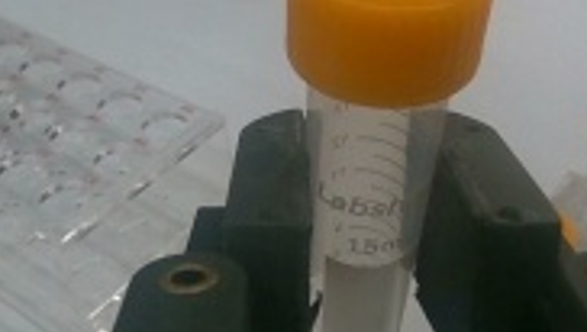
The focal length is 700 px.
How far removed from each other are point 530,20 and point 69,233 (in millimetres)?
331

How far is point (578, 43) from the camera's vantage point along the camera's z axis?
419mm

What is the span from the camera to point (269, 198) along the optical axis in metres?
0.082

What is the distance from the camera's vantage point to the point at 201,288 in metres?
0.072

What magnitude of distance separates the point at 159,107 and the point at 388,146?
20.0cm

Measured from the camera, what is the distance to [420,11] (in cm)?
6.4

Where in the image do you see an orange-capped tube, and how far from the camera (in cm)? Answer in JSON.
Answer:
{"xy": [372, 178], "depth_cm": 8.2}

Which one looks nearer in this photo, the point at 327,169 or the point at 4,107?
the point at 327,169

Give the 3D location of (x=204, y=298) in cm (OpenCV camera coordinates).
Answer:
(-0.9, 1.3, 7.0)

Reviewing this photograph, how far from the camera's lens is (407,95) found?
0.072 meters

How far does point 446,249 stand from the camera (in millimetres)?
87

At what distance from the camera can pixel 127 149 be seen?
0.822 feet

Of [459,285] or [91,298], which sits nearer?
[459,285]

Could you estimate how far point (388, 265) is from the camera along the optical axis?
93mm

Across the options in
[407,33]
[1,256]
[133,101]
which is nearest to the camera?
[407,33]

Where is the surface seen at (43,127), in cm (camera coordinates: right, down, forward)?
(-9.4, -1.4, 26.6)

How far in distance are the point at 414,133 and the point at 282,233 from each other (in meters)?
0.018

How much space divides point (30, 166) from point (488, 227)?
205mm
